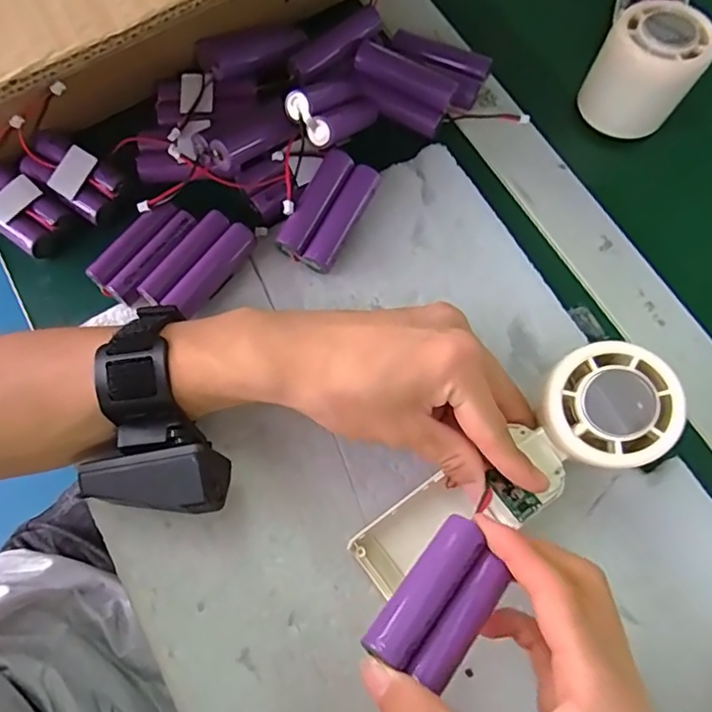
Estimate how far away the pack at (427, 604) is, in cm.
22.0
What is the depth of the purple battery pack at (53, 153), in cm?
35.1
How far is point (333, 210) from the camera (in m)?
0.320
